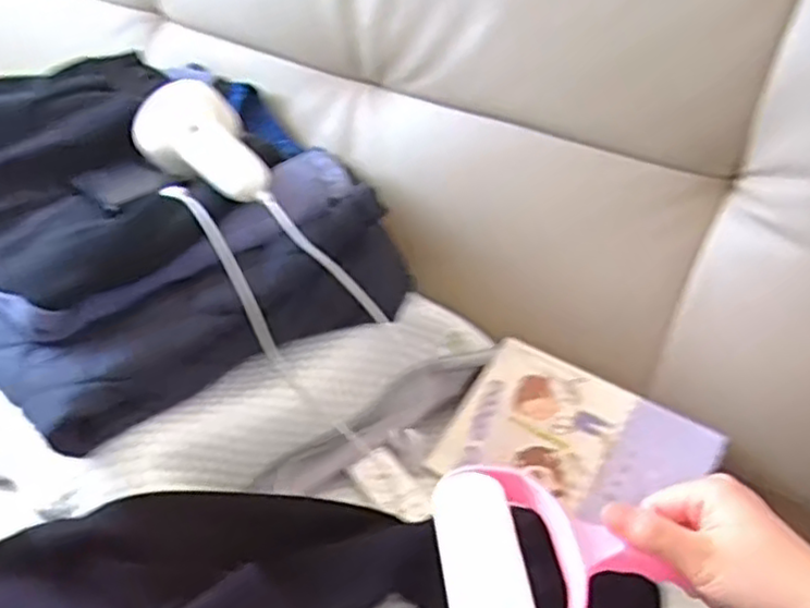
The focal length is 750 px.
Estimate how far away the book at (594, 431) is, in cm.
61.8
